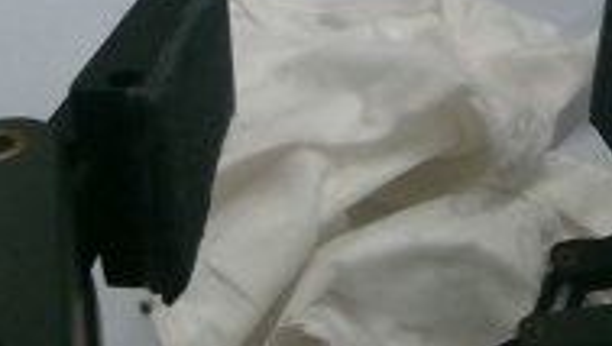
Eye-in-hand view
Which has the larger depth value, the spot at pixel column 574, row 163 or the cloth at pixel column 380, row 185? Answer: That would be the spot at pixel column 574, row 163.
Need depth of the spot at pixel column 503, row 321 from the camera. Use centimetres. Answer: The depth is 24.1 cm.
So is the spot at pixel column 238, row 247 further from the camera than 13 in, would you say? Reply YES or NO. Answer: NO
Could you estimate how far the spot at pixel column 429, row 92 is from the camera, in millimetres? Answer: Approximately 252 mm.
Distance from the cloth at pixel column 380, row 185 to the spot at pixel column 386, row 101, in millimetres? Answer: 32 mm
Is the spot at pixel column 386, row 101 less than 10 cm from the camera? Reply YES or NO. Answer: NO
